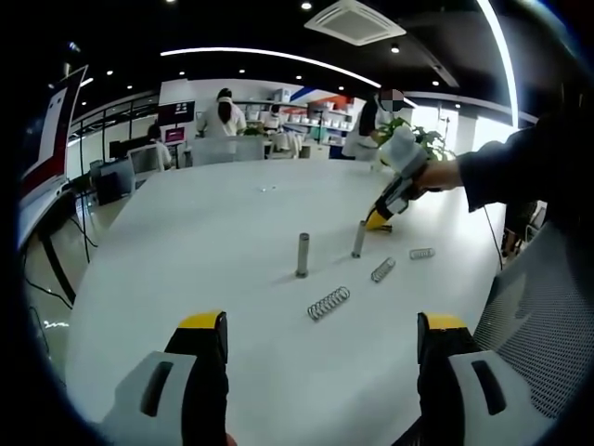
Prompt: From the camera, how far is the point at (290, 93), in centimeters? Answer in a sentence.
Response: Along the camera's viewing axis, the point at (290, 93) is 360.7 cm out.

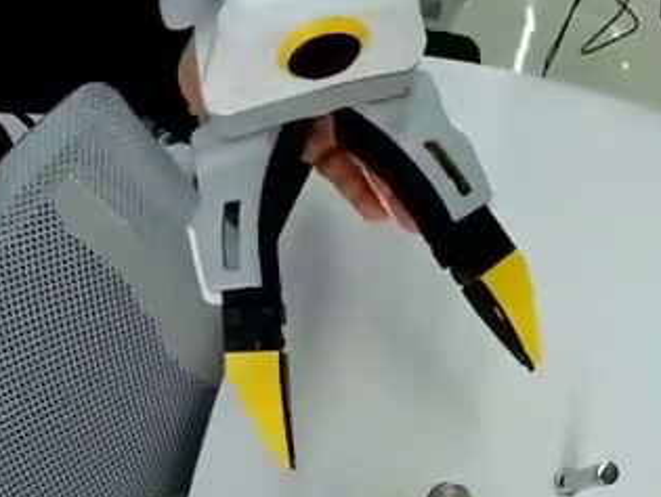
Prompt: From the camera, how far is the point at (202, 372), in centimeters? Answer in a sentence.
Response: Along the camera's viewing axis, the point at (202, 372) is 28.7 cm out.

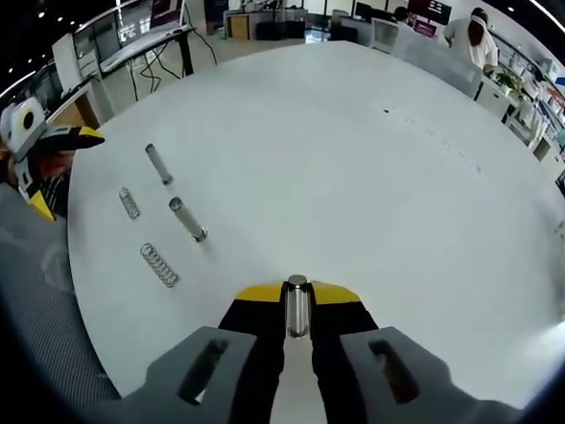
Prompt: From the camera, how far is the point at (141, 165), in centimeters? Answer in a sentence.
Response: Along the camera's viewing axis, the point at (141, 165) is 26.4 cm out.

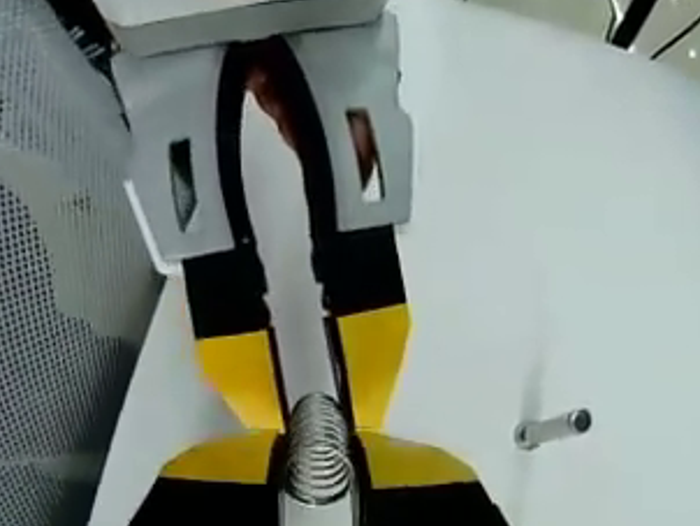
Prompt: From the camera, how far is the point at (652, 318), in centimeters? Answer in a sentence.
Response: Along the camera's viewing axis, the point at (652, 318) is 30.5 cm out.

